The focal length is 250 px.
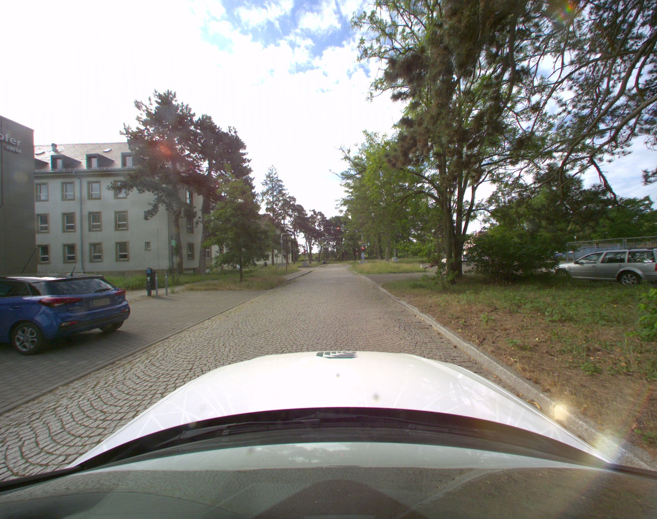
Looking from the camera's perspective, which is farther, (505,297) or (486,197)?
(486,197)

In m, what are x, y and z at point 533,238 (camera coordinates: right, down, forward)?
(8.20, -0.80, 10.04)

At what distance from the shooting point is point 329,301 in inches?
348

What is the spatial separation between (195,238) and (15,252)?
722 inches

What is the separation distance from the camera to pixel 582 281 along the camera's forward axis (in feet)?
31.4

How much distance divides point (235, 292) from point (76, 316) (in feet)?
28.2

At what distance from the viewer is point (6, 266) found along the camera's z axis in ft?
46.1

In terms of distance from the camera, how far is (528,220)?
29.6 ft

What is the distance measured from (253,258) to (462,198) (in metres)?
12.7

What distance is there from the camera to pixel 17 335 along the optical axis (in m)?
4.71

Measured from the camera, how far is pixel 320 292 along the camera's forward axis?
11421 mm

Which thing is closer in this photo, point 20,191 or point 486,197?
point 486,197

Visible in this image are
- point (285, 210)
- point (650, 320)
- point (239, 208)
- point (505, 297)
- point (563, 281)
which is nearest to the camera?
point (650, 320)

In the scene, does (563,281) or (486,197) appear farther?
(486,197)

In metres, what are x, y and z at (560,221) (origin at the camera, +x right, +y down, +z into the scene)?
(8.22, -1.32, 8.89)

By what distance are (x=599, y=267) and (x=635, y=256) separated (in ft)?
5.06

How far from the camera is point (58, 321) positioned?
4.74 m

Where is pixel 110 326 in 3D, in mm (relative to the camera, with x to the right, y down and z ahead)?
(-5600, 1684, 6172)

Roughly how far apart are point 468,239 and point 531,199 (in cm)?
249

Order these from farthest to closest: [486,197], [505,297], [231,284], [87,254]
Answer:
[87,254]
[231,284]
[486,197]
[505,297]

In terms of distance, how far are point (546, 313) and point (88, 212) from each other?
39.4 meters

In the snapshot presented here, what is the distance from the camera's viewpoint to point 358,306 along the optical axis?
7.87m

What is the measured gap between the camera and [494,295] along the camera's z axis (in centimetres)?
615
